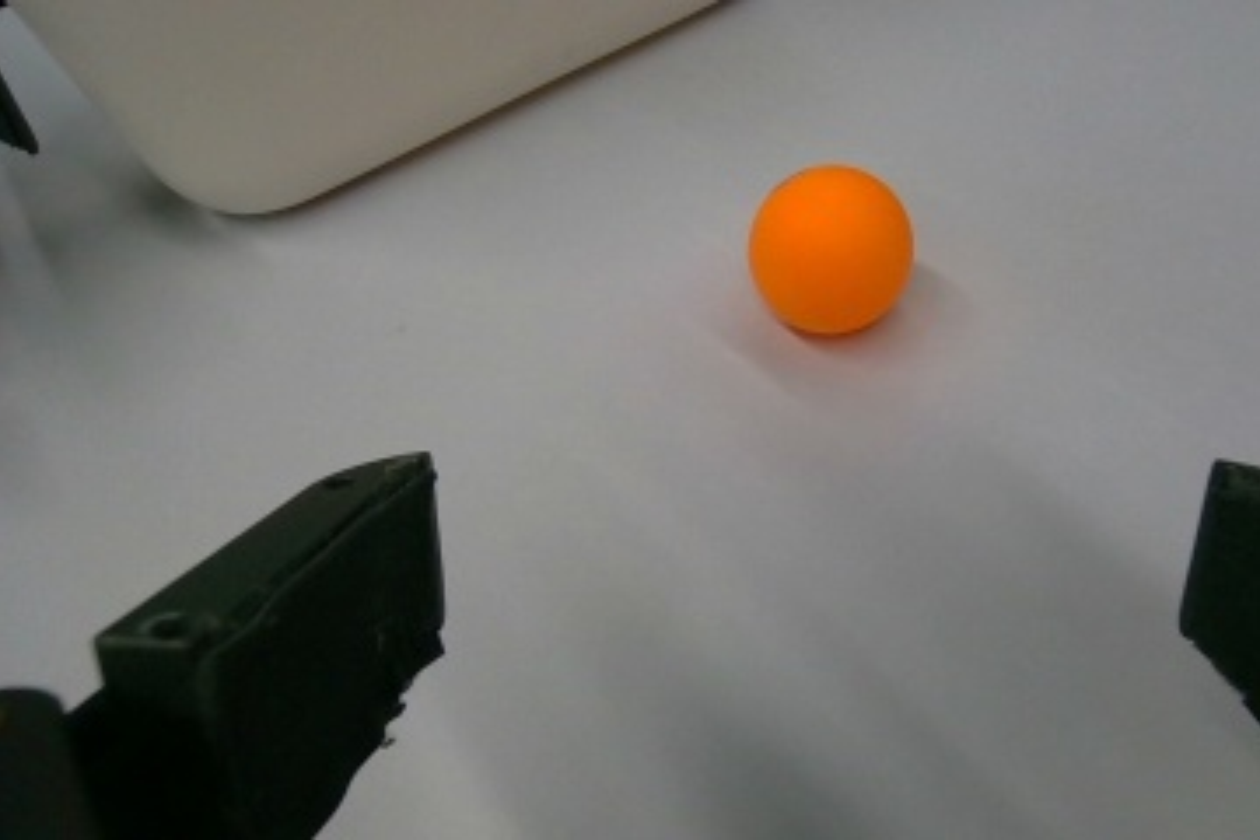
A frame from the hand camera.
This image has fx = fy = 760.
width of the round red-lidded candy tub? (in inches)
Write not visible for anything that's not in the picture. not visible
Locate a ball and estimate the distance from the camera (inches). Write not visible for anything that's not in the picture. (831, 250), 6.8 inches
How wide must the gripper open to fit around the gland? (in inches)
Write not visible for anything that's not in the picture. not visible
